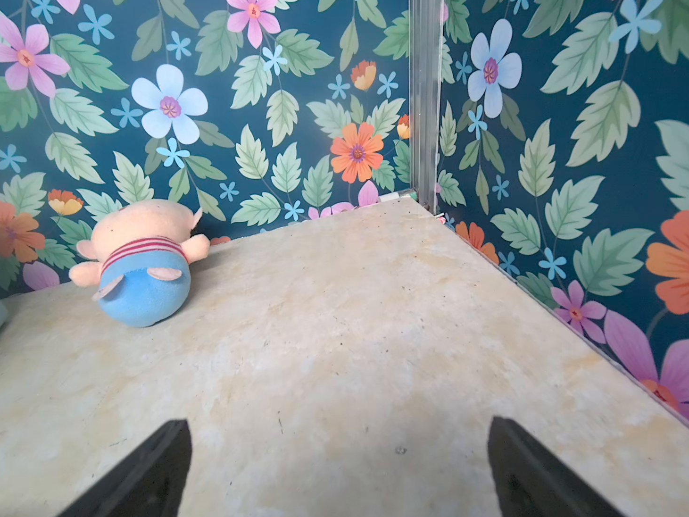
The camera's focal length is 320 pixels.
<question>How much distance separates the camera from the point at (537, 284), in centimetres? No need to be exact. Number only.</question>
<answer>38</answer>
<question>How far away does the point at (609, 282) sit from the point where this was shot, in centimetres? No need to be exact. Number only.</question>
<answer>30</answer>
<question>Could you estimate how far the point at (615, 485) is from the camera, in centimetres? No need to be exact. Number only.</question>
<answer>19</answer>
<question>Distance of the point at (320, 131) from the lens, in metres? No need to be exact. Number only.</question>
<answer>0.46</answer>
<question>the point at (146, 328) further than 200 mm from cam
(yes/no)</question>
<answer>Yes</answer>
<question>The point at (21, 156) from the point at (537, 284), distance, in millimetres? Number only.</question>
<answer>641</answer>
